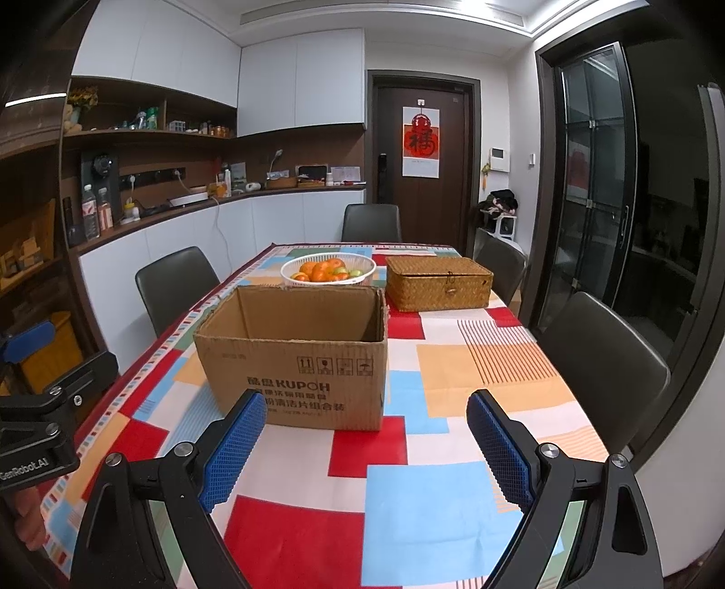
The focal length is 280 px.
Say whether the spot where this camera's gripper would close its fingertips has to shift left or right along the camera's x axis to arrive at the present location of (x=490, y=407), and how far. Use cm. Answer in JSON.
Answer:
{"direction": "right", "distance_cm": 4.6}

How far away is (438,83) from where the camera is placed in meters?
1.741

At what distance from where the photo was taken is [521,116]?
5.140 ft

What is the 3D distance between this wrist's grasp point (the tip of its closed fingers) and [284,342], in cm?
17.3

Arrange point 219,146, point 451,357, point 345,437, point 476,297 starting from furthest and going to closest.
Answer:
1. point 219,146
2. point 476,297
3. point 451,357
4. point 345,437

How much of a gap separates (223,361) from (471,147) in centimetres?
251.8

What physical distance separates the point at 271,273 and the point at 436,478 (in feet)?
2.684

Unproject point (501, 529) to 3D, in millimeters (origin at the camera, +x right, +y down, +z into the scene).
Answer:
(147, 237, 208)

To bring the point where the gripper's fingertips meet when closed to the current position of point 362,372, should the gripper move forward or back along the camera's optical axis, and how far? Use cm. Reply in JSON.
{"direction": "forward", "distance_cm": 16.5}

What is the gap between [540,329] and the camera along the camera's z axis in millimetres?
1840

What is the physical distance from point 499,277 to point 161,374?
953 mm

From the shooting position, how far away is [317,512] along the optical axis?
9.60 inches

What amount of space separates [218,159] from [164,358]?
7.309 feet

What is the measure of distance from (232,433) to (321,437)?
0.943 feet

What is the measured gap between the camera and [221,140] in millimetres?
1710

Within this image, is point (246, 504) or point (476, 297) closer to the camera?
point (246, 504)

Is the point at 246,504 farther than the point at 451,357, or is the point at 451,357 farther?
the point at 451,357

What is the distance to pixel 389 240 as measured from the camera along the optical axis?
1771 mm

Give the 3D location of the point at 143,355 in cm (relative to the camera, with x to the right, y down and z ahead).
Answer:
(-49.7, 9.6, 47.0)

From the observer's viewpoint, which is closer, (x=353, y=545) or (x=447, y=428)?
(x=353, y=545)

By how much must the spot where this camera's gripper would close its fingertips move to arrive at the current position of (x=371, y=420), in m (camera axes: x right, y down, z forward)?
(0.005, 0.102, 0.209)

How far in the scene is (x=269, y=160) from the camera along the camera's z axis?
2050 millimetres

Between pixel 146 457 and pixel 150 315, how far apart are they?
663 mm

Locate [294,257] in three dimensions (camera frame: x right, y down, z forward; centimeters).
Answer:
(-28.9, -21.9, 108.5)

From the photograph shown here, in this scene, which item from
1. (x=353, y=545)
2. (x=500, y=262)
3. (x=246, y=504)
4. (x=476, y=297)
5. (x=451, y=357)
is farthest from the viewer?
(x=500, y=262)

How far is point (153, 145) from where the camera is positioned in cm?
114.6

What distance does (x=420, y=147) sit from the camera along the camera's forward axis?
84.32 inches
